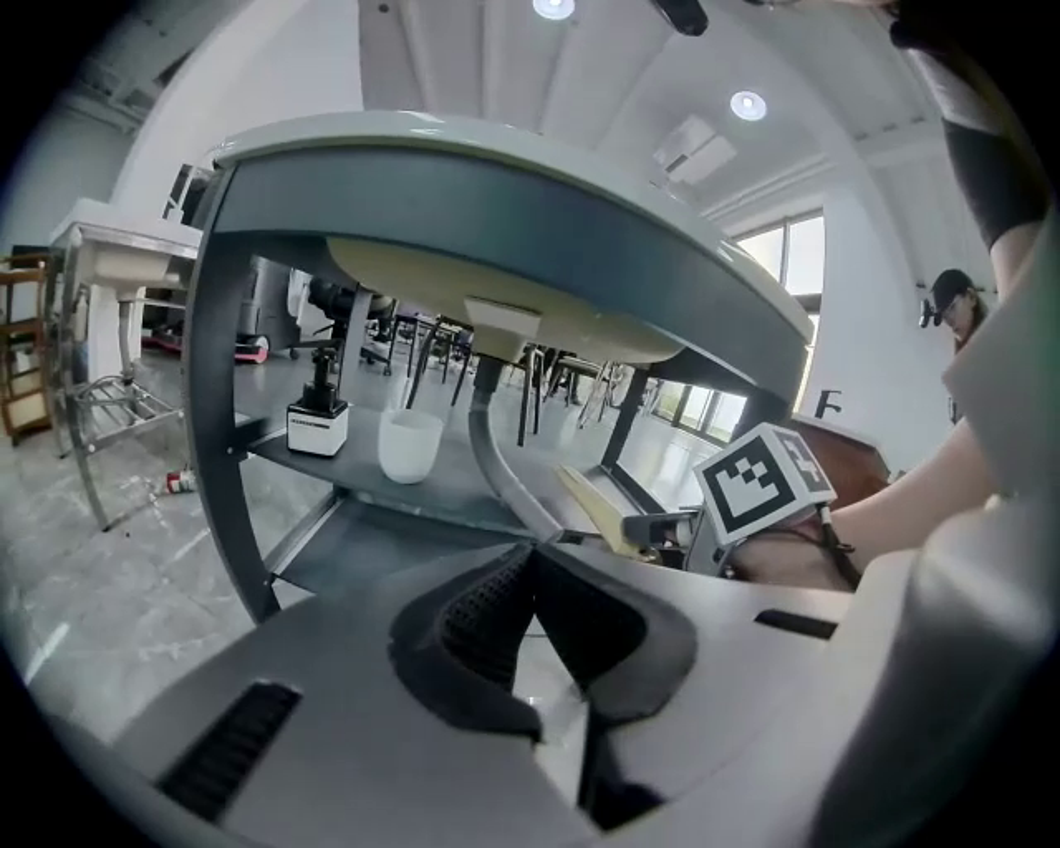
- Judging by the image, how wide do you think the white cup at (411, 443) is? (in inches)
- Looks like 2.9 in.
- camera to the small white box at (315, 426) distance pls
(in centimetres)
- The depth is 26.4 cm.
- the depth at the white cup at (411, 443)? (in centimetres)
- Close to 28.4 cm.
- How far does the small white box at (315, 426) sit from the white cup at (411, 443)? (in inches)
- Roughly 5.3 in.
